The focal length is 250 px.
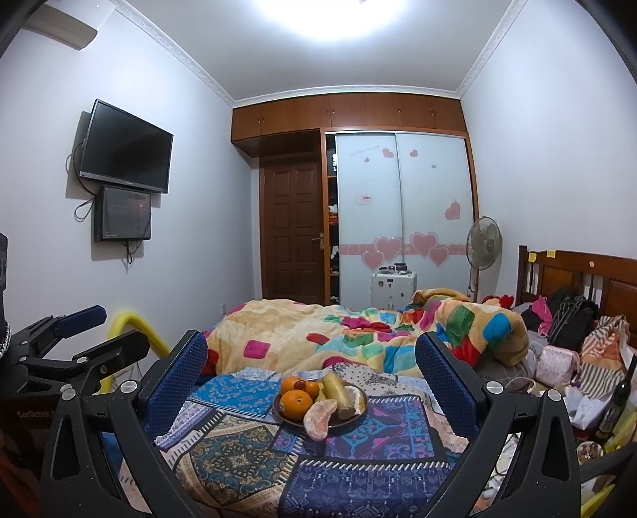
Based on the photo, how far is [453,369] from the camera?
82 millimetres

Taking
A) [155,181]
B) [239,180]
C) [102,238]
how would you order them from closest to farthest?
[102,238] < [155,181] < [239,180]

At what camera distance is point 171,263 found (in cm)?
159.3

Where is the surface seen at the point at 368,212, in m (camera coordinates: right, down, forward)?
(0.482, -0.447, 2.328)

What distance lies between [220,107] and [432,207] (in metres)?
2.389

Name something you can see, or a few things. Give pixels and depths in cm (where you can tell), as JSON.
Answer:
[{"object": "yellow-green long fruit", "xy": [337, 389], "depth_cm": 43.3}, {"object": "dark bottle", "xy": [618, 397]}, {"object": "patterned cloth", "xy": [277, 454], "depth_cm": 31.3}, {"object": "colourful quilt", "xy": [358, 333], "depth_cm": 103.0}, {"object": "peeled citrus segment", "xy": [319, 418], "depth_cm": 36.5}]

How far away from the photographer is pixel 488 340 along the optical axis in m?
0.622

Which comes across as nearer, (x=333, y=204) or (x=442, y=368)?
(x=442, y=368)

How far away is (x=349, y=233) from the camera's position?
7.796 ft

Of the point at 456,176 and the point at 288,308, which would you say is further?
the point at 456,176

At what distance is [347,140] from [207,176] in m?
1.409

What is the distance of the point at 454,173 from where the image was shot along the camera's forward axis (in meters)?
2.135

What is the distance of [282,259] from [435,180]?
6.583 feet

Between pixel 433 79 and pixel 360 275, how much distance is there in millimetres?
2193

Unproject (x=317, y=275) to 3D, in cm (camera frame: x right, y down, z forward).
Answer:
(-1.0, 19.9, 301.5)

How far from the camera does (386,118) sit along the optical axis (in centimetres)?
219.0

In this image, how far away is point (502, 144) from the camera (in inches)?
57.44

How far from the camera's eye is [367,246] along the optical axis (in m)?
2.344
